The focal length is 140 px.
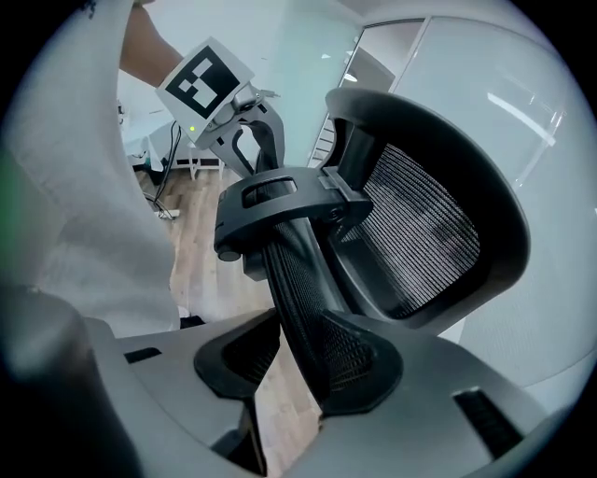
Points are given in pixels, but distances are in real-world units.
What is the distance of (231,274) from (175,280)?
384 millimetres

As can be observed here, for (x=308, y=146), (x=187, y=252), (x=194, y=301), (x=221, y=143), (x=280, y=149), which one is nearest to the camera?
(x=221, y=143)

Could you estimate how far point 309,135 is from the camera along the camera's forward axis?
1628 mm

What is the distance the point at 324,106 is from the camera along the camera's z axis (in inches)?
52.67

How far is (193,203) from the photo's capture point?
110.9 cm

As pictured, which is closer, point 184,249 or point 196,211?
point 184,249

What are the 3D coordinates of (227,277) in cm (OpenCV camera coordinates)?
(-48.3, 26.9, 86.2)

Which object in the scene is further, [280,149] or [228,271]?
[228,271]

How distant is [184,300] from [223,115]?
0.993 meters

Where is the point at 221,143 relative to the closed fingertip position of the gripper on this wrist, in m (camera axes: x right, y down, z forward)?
(-0.094, -0.175, 0.042)

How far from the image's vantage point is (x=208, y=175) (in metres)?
1.403

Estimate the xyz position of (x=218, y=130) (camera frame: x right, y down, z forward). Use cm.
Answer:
(-9.6, -12.7, 13.0)

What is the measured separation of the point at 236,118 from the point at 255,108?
2.7cm

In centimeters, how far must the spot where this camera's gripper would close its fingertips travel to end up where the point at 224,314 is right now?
86.5

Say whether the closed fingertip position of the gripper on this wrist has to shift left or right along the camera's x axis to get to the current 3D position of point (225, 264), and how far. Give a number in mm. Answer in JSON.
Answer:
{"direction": "left", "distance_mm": 513}

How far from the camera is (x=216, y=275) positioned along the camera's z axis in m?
0.844

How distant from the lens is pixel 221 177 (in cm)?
144.3

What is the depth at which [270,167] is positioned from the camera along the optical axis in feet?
0.687

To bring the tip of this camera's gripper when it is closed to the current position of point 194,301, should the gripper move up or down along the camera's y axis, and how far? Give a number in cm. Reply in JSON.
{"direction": "down", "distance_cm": 33.8}

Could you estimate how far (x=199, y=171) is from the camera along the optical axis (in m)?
1.408

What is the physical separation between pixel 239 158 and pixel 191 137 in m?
0.068

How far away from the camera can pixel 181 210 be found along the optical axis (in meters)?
1.027

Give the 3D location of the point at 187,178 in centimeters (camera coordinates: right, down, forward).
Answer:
(-127.2, -66.5, 127.6)

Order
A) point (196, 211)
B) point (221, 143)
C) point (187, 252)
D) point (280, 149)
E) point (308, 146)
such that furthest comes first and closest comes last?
1. point (308, 146)
2. point (196, 211)
3. point (187, 252)
4. point (280, 149)
5. point (221, 143)

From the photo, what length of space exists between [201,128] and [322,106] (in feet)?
6.376

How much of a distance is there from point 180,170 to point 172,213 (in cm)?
83.6

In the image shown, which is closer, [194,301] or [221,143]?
[221,143]
